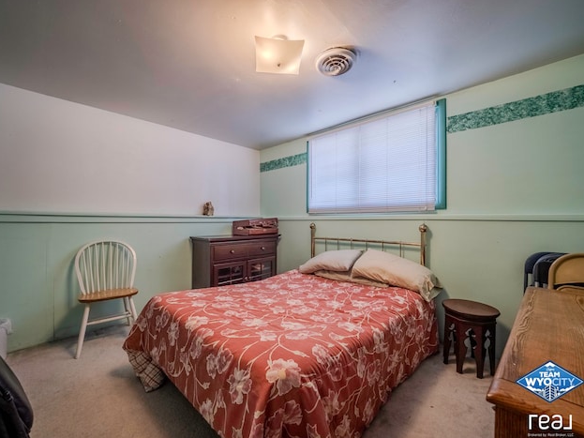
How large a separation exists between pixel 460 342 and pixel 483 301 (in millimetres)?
479

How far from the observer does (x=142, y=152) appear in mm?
2833

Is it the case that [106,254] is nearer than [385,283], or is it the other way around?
[385,283]

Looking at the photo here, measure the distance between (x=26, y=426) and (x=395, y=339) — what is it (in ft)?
5.12

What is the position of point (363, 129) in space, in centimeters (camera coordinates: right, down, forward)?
(79, -98, 276)

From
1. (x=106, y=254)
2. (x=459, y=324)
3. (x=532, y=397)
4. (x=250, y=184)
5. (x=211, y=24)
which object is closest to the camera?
(x=532, y=397)

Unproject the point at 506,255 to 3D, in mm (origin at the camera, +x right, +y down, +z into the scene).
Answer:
(1659, 283, 1916)

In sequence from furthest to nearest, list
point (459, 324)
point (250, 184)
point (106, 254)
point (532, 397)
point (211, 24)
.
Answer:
point (250, 184) → point (106, 254) → point (459, 324) → point (211, 24) → point (532, 397)

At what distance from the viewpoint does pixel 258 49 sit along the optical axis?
1569 mm

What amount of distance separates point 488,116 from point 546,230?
37.9 inches

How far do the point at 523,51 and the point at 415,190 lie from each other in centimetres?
117

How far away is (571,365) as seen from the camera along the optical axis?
0.56 meters

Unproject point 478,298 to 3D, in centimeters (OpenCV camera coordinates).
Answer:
(153, 65, 203)

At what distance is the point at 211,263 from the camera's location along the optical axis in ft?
9.32

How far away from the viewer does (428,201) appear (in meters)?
2.30

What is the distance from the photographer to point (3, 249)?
210 cm

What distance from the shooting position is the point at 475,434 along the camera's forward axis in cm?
127

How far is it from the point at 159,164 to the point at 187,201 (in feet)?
1.71

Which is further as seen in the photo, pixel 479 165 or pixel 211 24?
pixel 479 165

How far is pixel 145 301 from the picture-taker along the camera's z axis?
283 cm

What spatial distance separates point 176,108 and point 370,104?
1.90 m

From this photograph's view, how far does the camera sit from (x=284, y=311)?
1556 millimetres
